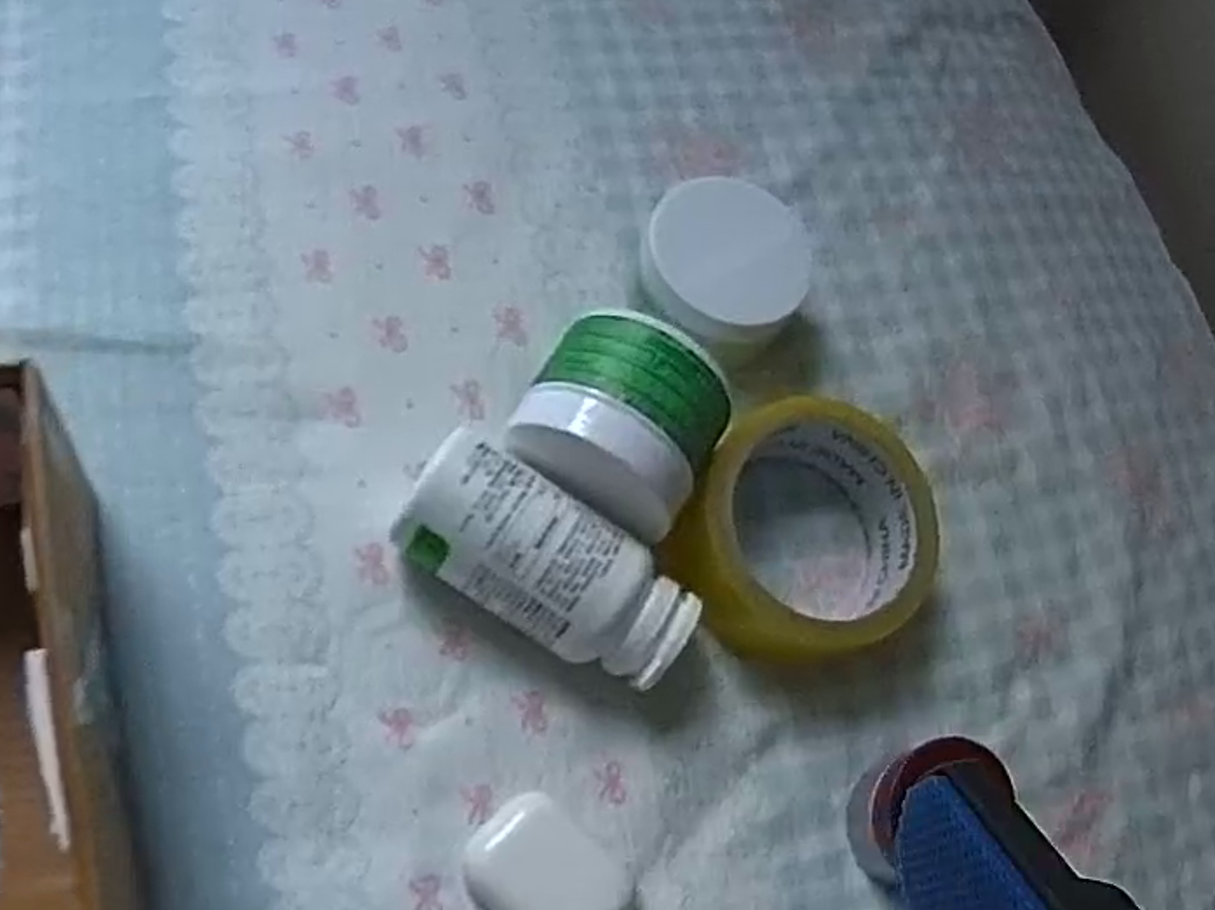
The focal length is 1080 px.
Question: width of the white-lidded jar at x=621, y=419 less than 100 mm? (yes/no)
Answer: yes

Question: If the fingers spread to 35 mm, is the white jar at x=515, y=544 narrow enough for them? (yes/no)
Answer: no

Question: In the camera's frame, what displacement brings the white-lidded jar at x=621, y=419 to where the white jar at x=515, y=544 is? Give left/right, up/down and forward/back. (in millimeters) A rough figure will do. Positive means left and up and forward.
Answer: (+34, -41, +2)

